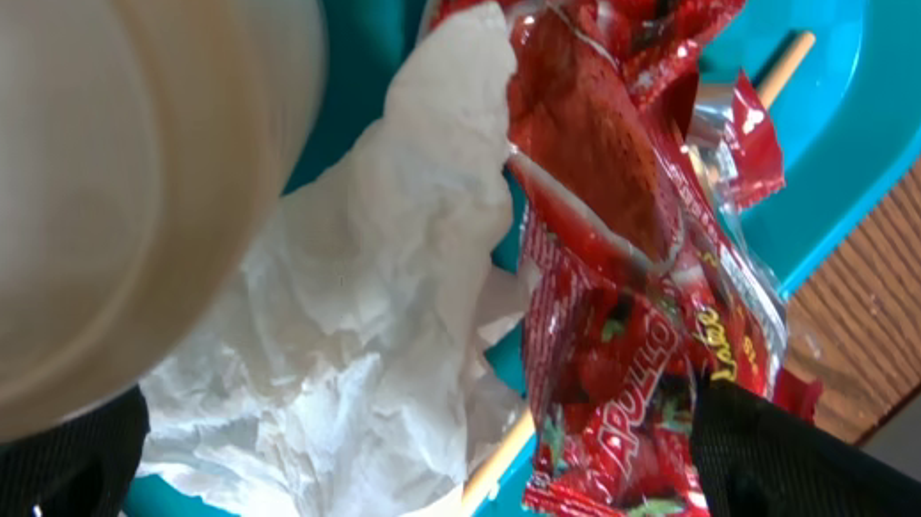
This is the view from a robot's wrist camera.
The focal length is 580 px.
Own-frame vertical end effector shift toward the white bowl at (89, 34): up
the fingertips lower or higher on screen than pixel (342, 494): higher
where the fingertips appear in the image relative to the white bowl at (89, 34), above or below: below
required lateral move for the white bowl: left
